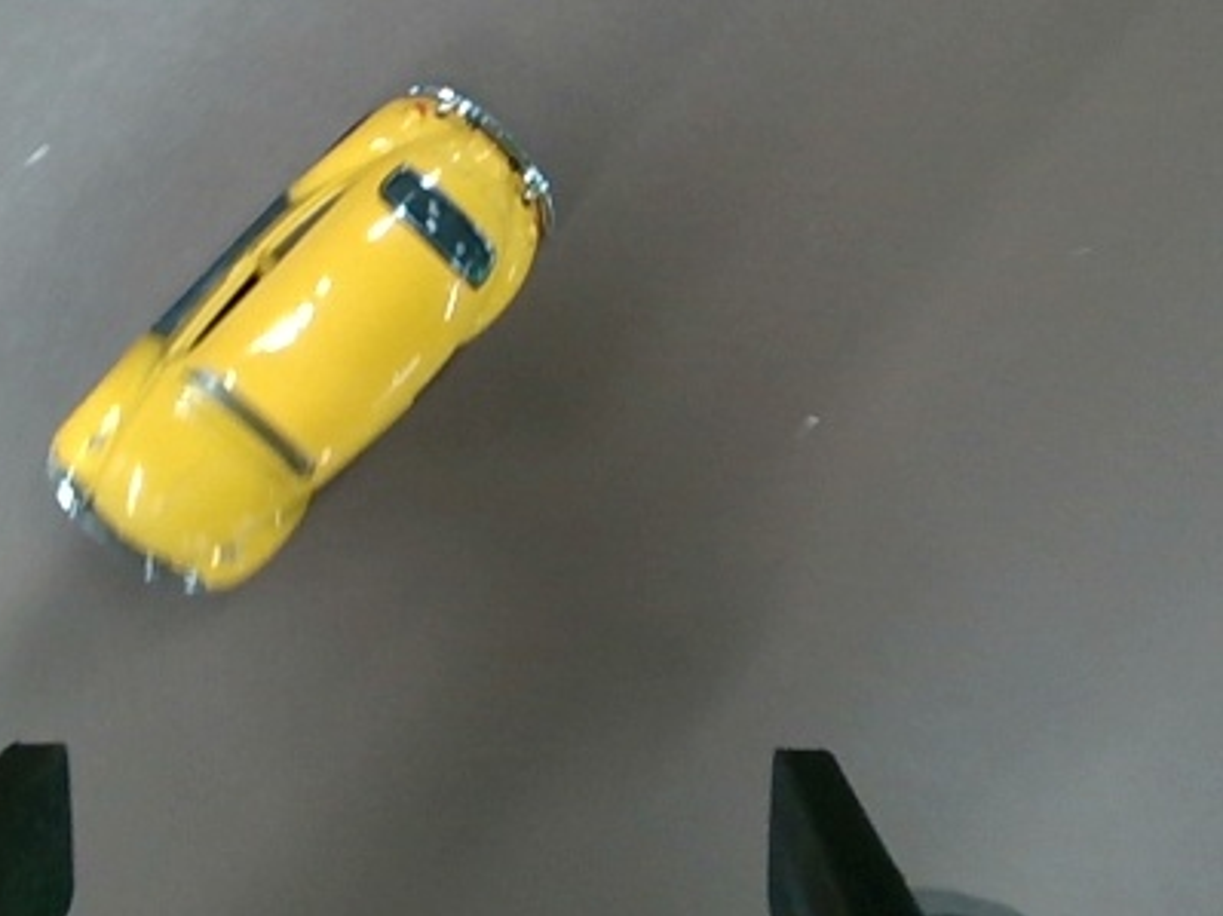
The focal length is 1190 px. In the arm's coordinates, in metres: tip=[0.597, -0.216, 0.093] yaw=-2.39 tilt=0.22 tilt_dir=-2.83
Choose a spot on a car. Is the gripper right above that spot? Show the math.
Car: at (301, 344)
Where the gripper would land: (363, 530)
Error right in the image ~ -0.012 m
Error up in the image ~ 0.051 m
Image right, in the arm's axes = (cos(yaw), sin(yaw)) = (cos(-2.39), sin(-2.39)) = (-0.731, -0.683)
Image up, in the arm's axes = (-sin(yaw), cos(yaw)) = (0.683, -0.731)
Move = error right * image right + error up * image up = -0.012 * (-0.731, -0.683) + 0.051 * (0.683, -0.731) = (0.044, -0.029) m
New position = tip + move = (0.597, -0.216) + (0.044, -0.029) = (0.641, -0.245) m
Length of the move = sqrt(0.044**2 + (-0.029)**2) = 0.053 m
Lined up (within 0.02 m)? 0.053 >= 0.02, so no
